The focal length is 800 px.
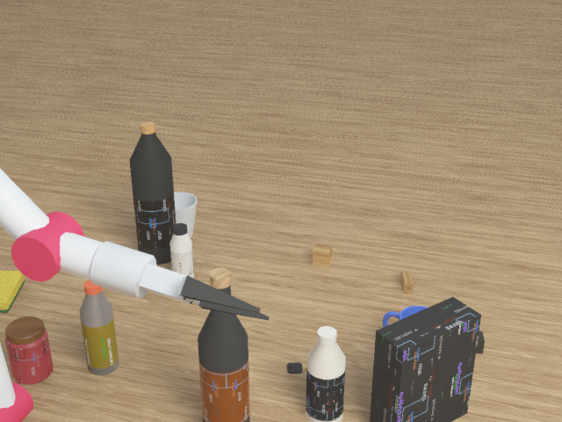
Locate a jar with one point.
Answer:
(28, 350)

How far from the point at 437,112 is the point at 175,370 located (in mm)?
1444

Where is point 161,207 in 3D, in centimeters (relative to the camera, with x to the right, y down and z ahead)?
(-25.3, -0.7, 167.4)

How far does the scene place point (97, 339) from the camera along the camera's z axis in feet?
4.490

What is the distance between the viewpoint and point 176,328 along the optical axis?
1529 millimetres

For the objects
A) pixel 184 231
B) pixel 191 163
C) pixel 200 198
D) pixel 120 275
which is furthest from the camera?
pixel 191 163

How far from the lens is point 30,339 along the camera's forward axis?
52.65 inches

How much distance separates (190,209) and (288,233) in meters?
0.238

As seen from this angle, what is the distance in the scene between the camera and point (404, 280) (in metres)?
1.634

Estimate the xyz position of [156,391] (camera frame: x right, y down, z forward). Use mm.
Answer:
(-215, 312, 1368)

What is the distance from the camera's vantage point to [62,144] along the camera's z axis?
232.3 cm

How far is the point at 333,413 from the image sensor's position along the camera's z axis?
1.282 m

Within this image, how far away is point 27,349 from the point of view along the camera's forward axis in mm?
1340

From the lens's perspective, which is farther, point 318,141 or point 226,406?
point 318,141

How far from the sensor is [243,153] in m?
2.263

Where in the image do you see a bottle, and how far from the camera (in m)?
(153,194), 1.654 m

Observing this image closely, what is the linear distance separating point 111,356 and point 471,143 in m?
1.329

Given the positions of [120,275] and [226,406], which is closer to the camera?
[120,275]

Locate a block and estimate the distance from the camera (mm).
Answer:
(407, 282), 1628 mm

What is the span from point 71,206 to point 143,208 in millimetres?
385
